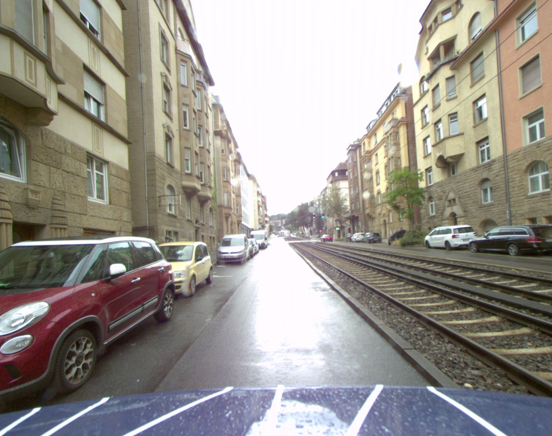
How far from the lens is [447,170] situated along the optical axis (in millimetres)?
28004

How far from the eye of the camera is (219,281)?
11.3 m

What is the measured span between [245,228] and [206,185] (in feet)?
106

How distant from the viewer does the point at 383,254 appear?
19.4 m

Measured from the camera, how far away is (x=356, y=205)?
2309 inches

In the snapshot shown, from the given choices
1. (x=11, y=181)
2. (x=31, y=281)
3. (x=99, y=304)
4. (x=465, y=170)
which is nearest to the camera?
(x=99, y=304)

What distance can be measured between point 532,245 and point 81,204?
747 inches

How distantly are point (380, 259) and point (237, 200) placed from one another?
33.1 meters

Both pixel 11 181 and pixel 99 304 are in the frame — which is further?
pixel 11 181

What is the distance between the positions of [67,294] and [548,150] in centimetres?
2382

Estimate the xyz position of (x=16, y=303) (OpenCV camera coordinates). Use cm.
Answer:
(-279, 93, 314)

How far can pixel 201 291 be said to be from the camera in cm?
952

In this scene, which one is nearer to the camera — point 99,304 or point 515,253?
point 99,304

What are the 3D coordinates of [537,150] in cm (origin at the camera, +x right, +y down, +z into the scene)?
(1627, -413, 1820)

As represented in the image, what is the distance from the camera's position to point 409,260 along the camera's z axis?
50.1 ft

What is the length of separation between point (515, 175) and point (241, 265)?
19432mm

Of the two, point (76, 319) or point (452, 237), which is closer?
point (76, 319)

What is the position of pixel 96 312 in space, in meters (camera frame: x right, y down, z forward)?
(-2.14, 1.14, 3.46)

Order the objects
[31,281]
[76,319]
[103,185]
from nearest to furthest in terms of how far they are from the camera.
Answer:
[76,319]
[31,281]
[103,185]

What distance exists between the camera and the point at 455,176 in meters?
26.7

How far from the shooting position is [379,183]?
4683 centimetres

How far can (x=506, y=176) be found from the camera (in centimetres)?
2069

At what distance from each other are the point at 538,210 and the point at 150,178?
77.3ft
